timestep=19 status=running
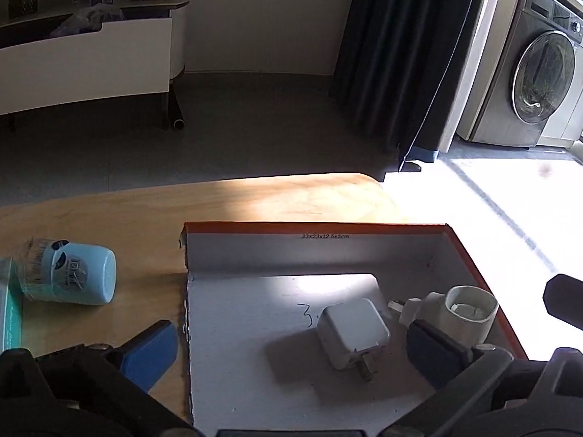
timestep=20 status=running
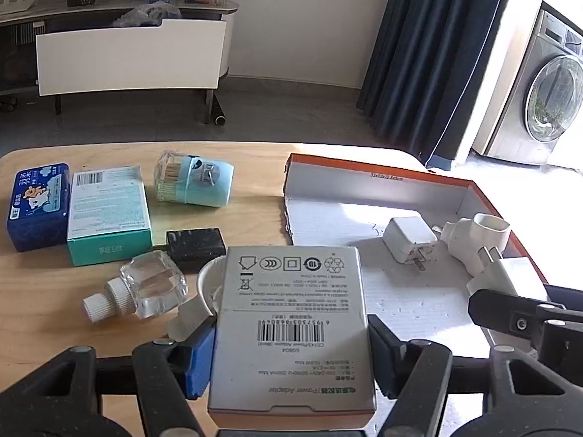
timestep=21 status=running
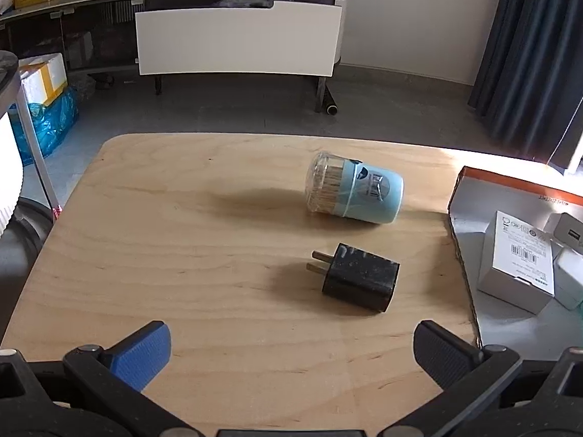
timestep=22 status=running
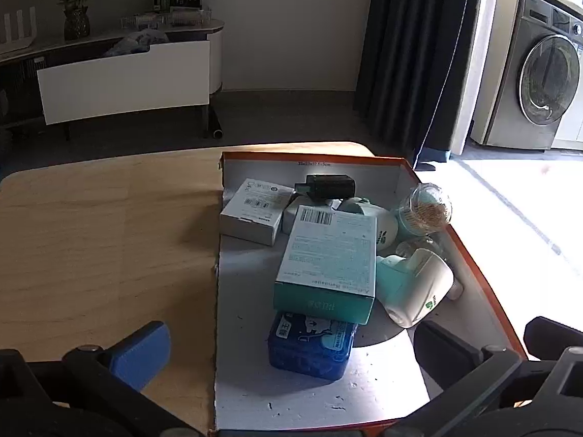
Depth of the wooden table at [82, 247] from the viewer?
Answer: 34 cm
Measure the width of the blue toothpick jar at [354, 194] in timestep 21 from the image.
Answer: 5 cm
